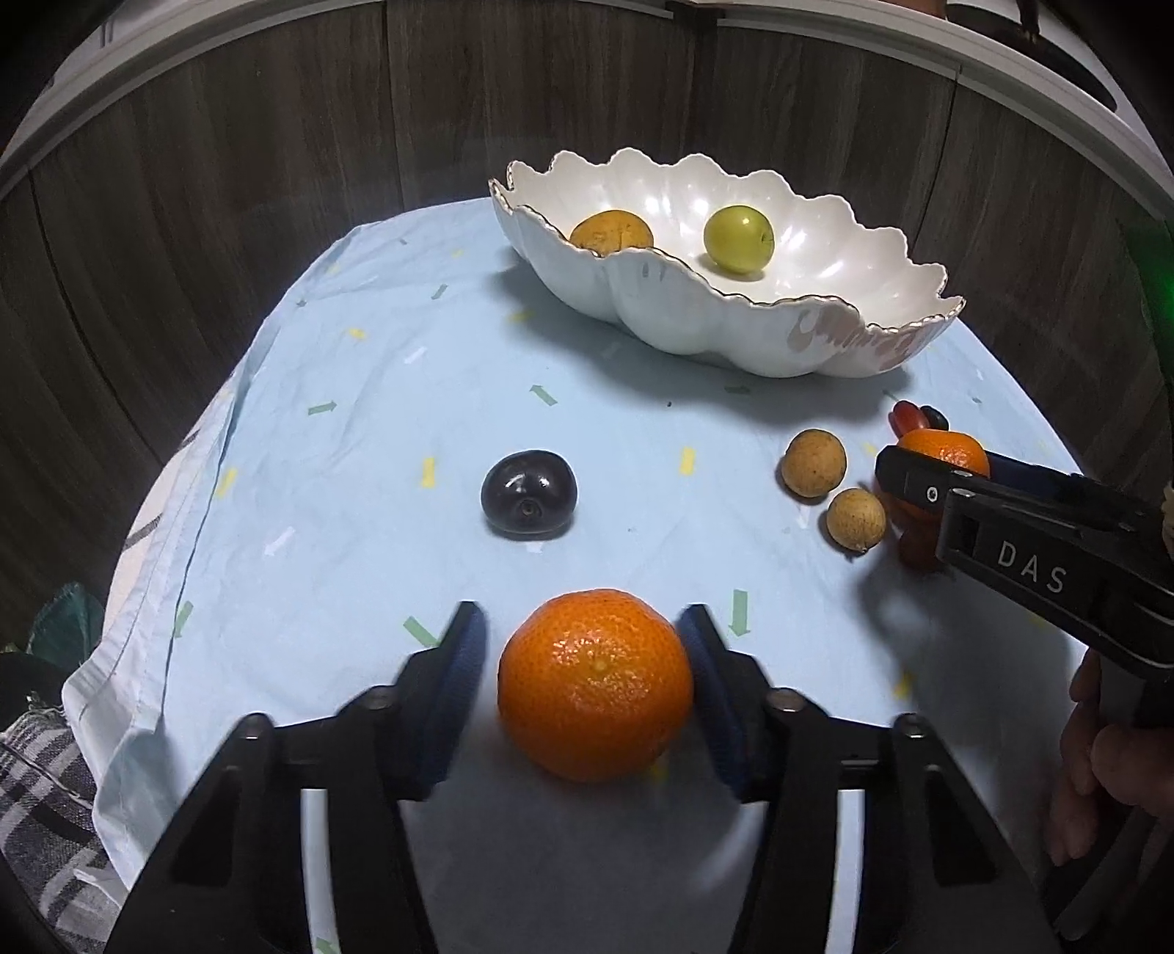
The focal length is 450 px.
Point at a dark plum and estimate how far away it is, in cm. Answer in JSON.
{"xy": [529, 492], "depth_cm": 13.1}
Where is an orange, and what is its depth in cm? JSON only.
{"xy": [595, 683], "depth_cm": 8.3}
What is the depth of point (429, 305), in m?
0.234
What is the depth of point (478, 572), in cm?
13.5
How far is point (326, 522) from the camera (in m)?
0.142
